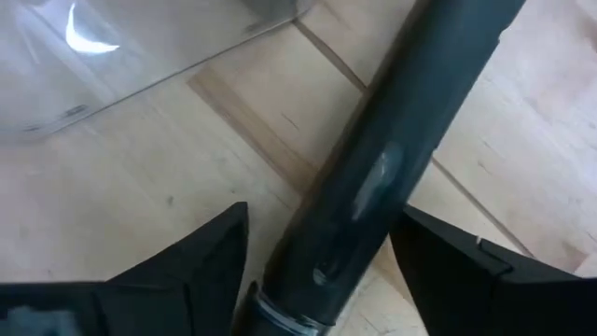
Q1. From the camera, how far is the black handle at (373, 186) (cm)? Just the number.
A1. 8.4

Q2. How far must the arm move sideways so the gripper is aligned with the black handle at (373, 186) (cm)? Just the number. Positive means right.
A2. 1.1

